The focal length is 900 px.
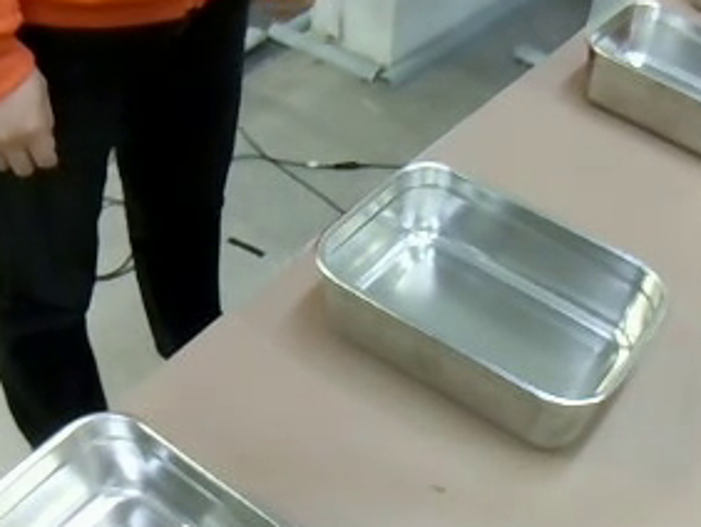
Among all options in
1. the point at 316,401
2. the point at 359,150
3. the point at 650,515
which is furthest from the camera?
the point at 359,150

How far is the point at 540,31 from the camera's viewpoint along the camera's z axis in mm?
2499

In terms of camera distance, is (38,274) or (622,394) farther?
(38,274)

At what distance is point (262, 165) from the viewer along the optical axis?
202.4 centimetres

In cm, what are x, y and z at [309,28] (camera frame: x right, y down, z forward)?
(-10.7, -61.0, 228.8)

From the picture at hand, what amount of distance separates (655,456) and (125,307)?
1.329 meters

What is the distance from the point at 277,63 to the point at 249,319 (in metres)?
1.875

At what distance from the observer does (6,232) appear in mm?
971

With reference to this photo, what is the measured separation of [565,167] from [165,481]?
39.2 cm

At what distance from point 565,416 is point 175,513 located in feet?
0.662

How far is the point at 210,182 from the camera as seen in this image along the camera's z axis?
1.131m

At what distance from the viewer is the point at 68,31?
788 mm

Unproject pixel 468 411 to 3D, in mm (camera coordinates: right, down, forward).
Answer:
(65, 81, 488)

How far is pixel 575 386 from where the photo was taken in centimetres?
50.8

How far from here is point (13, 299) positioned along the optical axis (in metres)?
1.064

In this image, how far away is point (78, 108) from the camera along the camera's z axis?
33.93 inches

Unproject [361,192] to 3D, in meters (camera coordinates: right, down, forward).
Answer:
(0.024, -0.156, 1.972)

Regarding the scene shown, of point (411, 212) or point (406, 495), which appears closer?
point (406, 495)

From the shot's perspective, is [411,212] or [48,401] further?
[48,401]

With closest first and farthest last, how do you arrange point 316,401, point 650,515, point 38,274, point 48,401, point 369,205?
point 650,515 → point 316,401 → point 369,205 → point 38,274 → point 48,401

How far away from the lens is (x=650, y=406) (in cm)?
50.2

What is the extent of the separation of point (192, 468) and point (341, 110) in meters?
1.836

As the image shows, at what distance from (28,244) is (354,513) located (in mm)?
670
